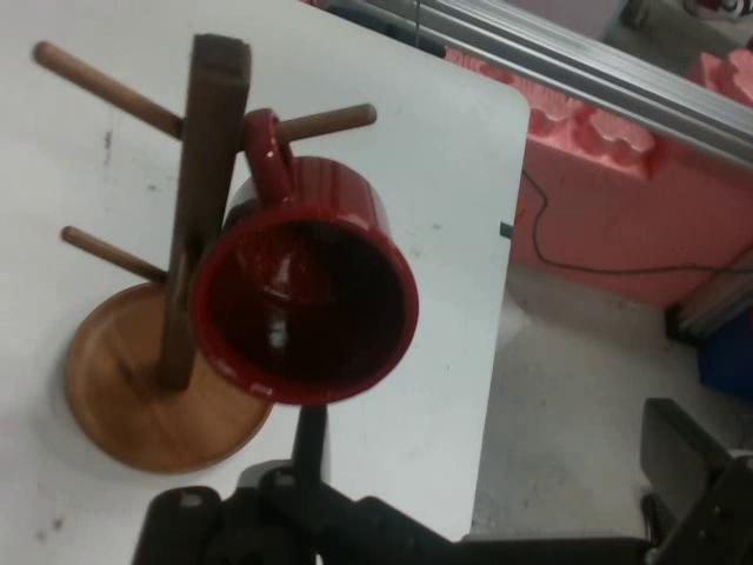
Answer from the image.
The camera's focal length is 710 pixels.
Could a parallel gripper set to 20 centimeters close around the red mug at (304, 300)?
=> yes
